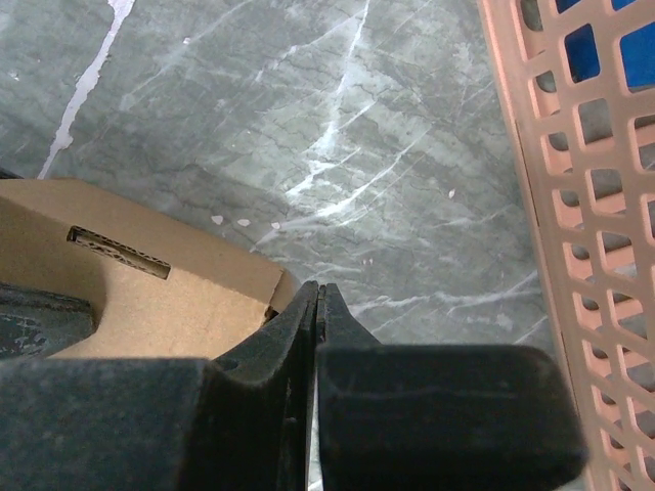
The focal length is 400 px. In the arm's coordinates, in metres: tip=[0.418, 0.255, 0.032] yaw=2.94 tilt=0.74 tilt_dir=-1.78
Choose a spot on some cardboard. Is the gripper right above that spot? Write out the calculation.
Cardboard: pixel (171, 291)
Spot straight below the gripper: (327, 274)
Error right in the picture ≈ -0.044 m
Error up in the picture ≈ 0.006 m, ignoring height (the point only appears below the landing spot because of the viewpoint)
Picture right, in the arm's axes = (cos(yaw), sin(yaw)) = (cos(2.94), sin(2.94)) = (-0.980, 0.200)
Picture up, in the arm's axes = (-sin(yaw), cos(yaw)) = (-0.200, -0.980)
Move = error right × picture right + error up × picture up = -0.044 × (-0.980, 0.200) + 0.006 × (-0.200, -0.980) = (0.042, -0.015) m
New position = tip + move = (0.418, 0.255) + (0.042, -0.015) = (0.460, 0.240) m
Length of the move = √(0.042² + (-0.015)²) = 0.045 m
Lined up (within 0.02 m)? 0.045 ≥ 0.02, so no
